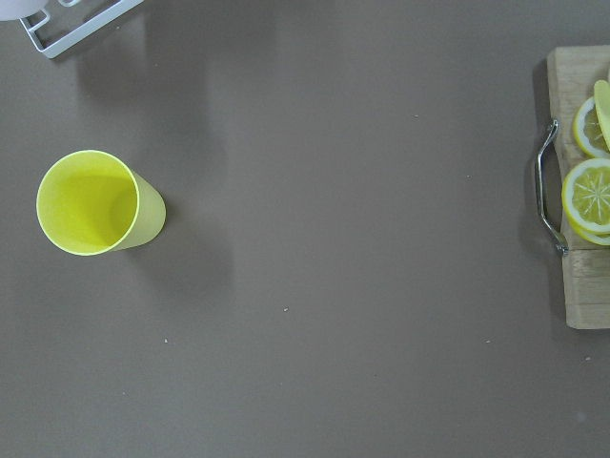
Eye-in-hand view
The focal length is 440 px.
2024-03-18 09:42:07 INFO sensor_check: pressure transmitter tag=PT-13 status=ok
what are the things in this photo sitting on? they're on a flat, dark grey-brown surface.
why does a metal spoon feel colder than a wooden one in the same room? metal conducts heat away from your hand faster than wood does.
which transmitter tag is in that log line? it's PT-13
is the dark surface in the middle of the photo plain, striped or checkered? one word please plain
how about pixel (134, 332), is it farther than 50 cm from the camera No
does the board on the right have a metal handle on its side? yes, there's a metal handle on its left side.
